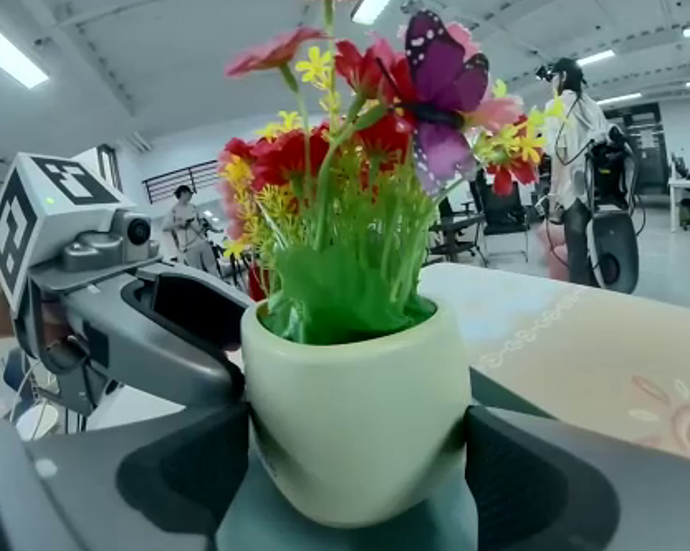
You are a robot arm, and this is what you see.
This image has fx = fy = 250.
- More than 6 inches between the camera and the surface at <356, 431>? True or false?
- false
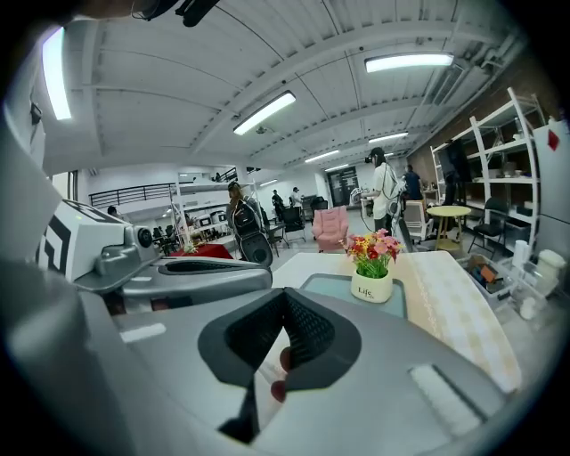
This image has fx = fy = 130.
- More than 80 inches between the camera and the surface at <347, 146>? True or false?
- true
